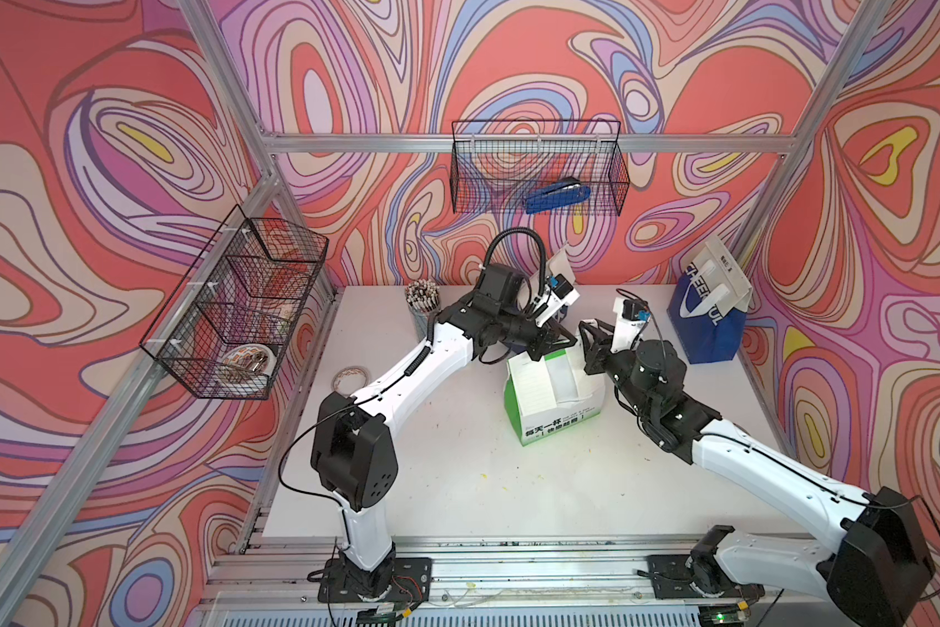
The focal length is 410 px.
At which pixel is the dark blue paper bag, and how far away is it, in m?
(708, 306), 0.944 m
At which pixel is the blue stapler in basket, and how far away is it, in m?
(570, 190), 0.904 m
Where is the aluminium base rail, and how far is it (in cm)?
(483, 589), 74.3 cm
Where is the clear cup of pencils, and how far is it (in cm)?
(422, 297), 95.6 cm
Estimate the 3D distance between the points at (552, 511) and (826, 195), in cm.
86.6
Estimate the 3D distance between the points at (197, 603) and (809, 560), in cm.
97.7
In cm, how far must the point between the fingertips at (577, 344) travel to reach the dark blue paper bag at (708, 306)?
38.9
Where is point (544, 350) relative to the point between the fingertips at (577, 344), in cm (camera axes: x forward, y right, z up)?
-3.8, -6.5, -0.8
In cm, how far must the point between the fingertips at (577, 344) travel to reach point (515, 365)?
12.3
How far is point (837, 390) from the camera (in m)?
0.817
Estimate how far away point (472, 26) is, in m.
0.770
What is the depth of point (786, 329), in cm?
96.7
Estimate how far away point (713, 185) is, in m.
1.012
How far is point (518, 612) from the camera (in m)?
0.721
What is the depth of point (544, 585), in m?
0.749
